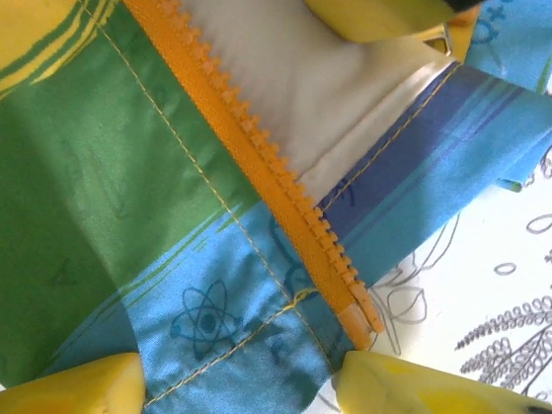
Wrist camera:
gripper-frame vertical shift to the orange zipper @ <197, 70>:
7 cm up.
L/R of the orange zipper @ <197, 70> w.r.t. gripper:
Left.
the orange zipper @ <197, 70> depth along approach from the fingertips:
2 cm.
